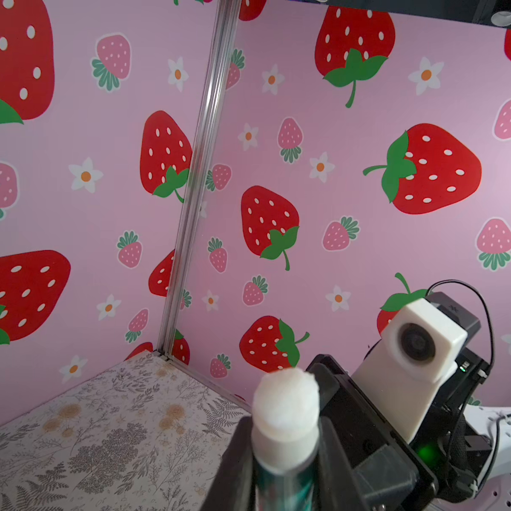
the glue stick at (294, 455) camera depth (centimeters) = 6.6
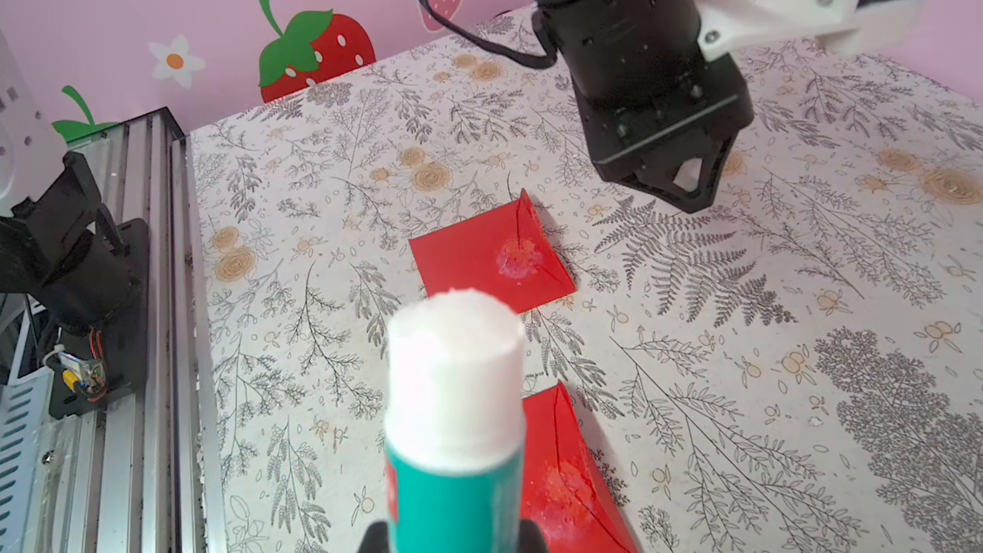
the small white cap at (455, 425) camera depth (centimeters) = 6.1
